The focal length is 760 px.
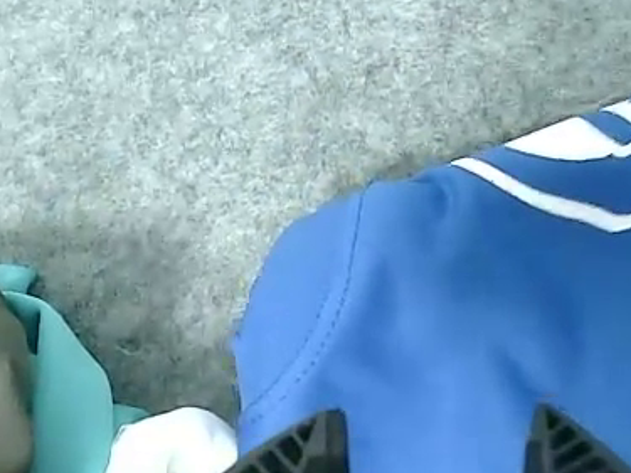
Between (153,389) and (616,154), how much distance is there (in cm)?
16.2

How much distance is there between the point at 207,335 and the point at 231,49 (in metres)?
0.096

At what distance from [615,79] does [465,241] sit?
78 millimetres

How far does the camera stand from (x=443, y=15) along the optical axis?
246 millimetres

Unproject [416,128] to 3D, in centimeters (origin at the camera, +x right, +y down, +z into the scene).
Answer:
(3.2, -3.4, 24.3)

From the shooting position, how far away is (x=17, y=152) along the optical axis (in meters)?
0.281

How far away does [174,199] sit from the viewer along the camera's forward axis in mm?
262

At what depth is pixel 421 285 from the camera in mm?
193

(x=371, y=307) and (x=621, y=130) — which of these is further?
(x=621, y=130)

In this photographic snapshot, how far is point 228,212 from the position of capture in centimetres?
25.6

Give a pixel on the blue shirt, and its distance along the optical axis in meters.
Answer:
(616,356), 0.186 meters

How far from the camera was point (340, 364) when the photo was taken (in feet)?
0.633

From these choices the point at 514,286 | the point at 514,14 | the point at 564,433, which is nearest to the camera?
the point at 564,433

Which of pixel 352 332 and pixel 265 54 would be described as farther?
pixel 265 54

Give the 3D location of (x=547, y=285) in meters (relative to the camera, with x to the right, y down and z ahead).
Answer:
(0.060, 0.012, 0.192)

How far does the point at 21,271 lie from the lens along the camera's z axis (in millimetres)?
269

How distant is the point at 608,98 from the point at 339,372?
0.118 meters

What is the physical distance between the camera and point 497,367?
18.7 centimetres
